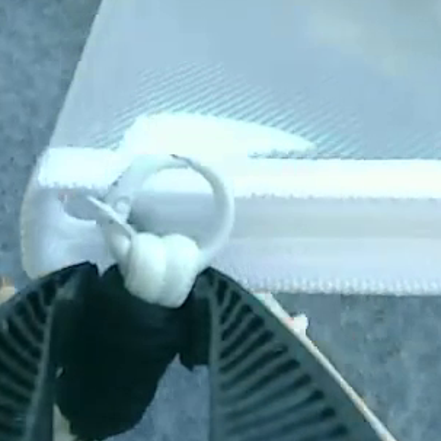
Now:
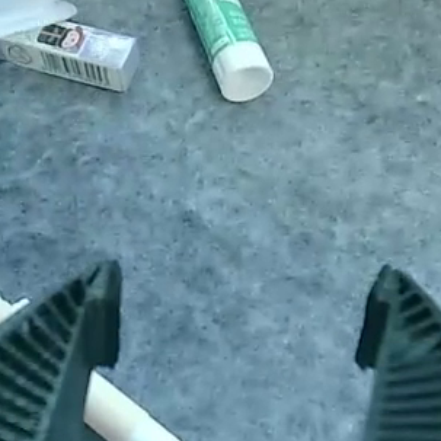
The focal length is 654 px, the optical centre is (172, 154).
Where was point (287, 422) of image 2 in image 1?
out of view
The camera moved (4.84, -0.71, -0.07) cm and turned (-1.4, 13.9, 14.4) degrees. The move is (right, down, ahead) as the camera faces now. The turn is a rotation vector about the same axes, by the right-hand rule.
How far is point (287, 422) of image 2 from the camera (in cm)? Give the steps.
Same point in image 1: out of view, so can't triangulate
Depth ≈ 18.1 cm
